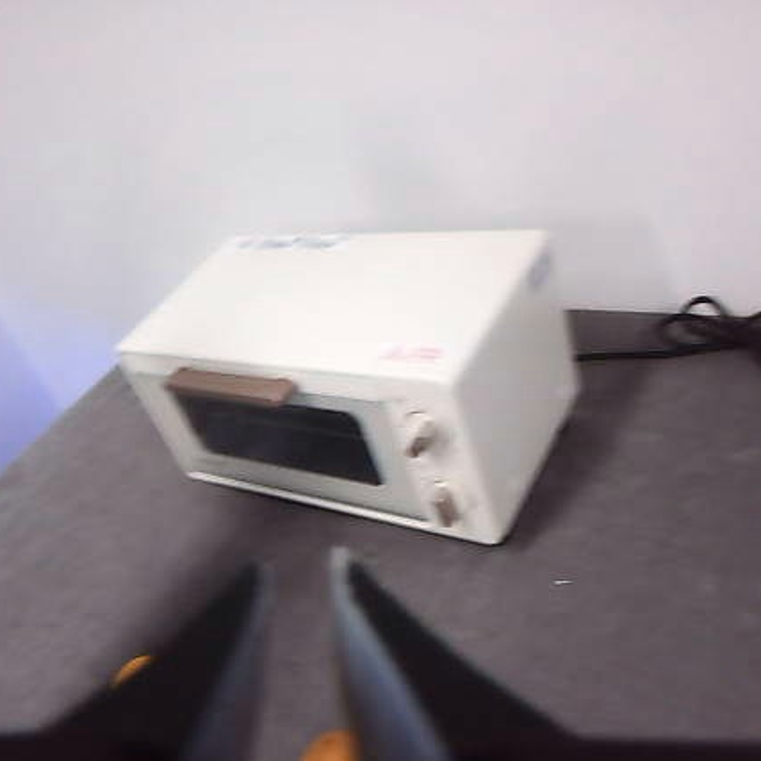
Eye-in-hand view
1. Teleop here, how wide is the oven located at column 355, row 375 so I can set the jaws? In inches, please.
10.3 in
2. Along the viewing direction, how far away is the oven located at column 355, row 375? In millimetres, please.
603 mm
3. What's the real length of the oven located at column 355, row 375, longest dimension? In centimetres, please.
42.5 cm
